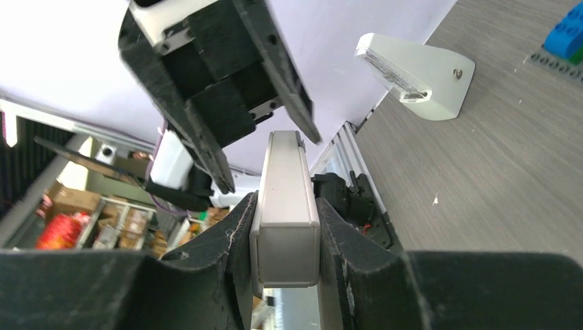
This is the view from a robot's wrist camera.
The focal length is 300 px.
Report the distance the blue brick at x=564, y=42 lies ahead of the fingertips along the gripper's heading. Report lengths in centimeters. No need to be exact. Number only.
25

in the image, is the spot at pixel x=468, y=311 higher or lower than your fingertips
lower

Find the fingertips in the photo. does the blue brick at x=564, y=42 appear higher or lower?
higher

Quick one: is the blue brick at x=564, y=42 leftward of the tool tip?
no

